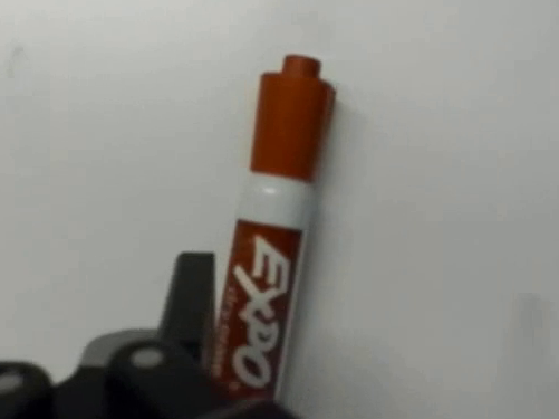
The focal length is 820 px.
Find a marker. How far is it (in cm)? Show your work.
Pixel: (294, 97)
Edges: (238, 221), (304, 233)
Size in the image = √((304 - 238)² + (233 - 221)²) = 67 px
True size ≈ 1.6 cm
Distance = focal length · true size / size in the image = 820 · 1.6 / 67 = 19.6 cm
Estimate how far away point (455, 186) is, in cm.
20.2
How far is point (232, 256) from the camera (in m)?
0.194
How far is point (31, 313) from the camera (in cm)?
20.5
